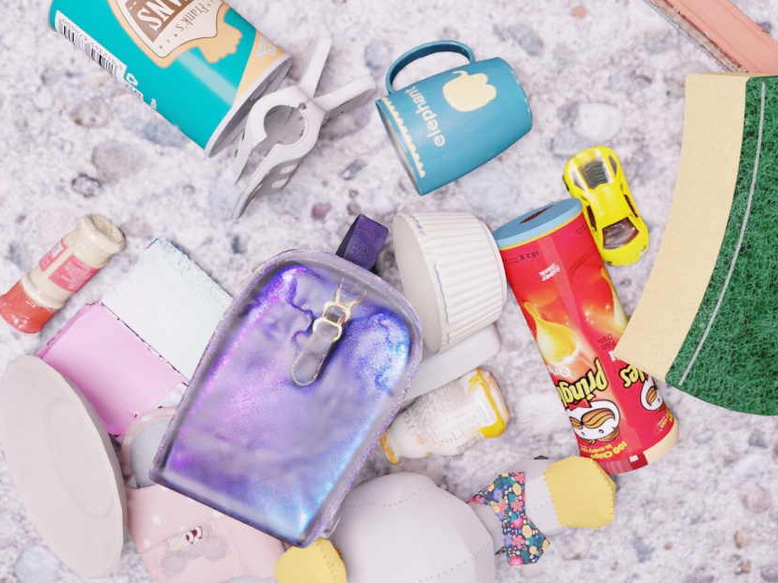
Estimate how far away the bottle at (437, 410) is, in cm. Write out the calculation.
Endpoints: (385, 453), (502, 394)
Real size ≈ 11.1 cm
Size in the image = √((502 − 385)² + (453 − 394)²) = 131 px
Focal length ≈ 850 px
Depth = focal length × real size ÷ size in the image = 850 × 11.1 ÷ 131 = 72.0 cm
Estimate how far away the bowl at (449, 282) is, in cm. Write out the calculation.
Endpoints: (442, 212), (442, 351)
Real size ≈ 11.1 cm
Size in the image = 351 − 212 = 139 px
Depth = focal length × real size ÷ size in the image = 850 × 11.1 ÷ 139 = 67.9 cm
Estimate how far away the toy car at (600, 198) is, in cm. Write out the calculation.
Endpoints: (581, 151), (637, 261)
Real size ≈ 10.3 cm
Size in the image = √((637 − 581)² + (261 − 151)²) = 123 px
Depth = focal length × real size ÷ size in the image = 850 × 10.3 ÷ 123 = 71.2 cm
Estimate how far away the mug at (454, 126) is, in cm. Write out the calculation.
Endpoints: (389, 136), (513, 71)
Real size ≈ 10.9 cm
Size in the image = √((513 − 389)² + (136 − 71)²) = 140 px
Depth = focal length × real size ÷ size in the image = 850 × 10.9 ÷ 140 = 66.2 cm
